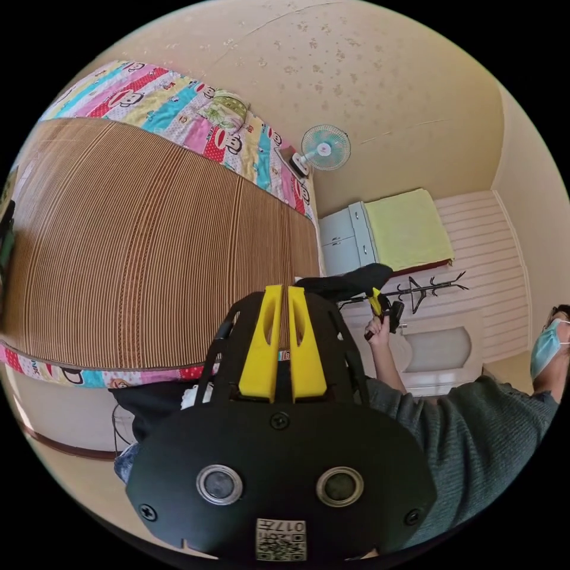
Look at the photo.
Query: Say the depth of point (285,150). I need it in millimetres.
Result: The depth is 1074mm.
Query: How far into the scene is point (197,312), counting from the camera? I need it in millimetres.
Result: Somewhere near 474mm.
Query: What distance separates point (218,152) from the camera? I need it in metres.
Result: Somewhere near 0.594m.
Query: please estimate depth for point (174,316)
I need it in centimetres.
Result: It's 41.9cm away.
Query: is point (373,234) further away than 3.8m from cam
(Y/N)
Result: N
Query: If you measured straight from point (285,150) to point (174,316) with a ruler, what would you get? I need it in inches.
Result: I get 55.4in.
